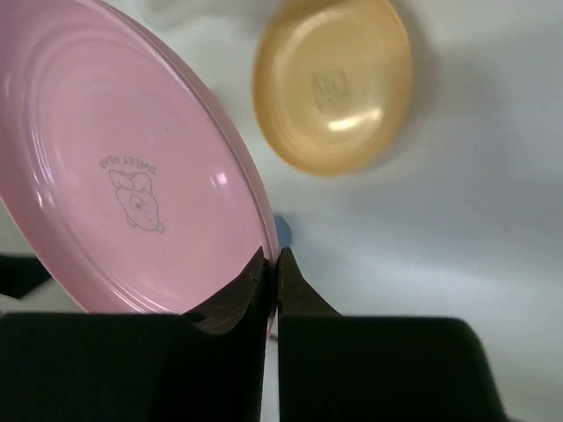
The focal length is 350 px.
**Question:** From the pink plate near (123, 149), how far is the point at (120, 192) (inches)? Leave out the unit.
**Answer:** 1.1

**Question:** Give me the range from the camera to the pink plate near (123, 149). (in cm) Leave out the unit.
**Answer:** 16.8

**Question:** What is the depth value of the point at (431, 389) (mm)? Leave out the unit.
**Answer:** 30

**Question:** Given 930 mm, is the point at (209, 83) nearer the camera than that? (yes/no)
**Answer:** yes

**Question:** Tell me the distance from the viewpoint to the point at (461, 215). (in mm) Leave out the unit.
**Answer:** 327

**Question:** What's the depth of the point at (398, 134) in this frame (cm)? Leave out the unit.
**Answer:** 34.8

